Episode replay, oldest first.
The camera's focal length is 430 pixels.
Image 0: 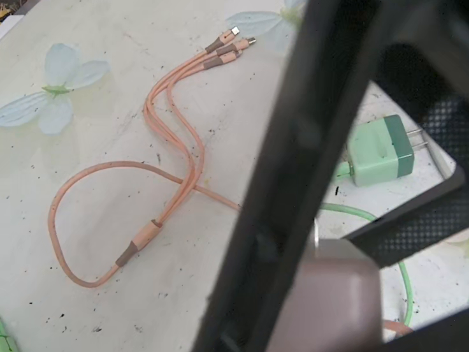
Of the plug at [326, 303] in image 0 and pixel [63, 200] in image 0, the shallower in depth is the plug at [326, 303] in image 0.
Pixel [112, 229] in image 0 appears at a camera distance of 361 mm.
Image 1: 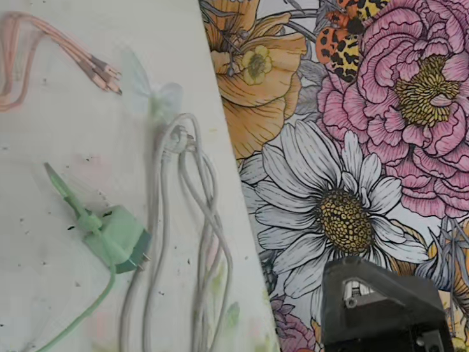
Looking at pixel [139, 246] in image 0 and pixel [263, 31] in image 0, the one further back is pixel [263, 31] in image 0.
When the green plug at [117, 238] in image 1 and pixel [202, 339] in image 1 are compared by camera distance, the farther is pixel [202, 339] in image 1.
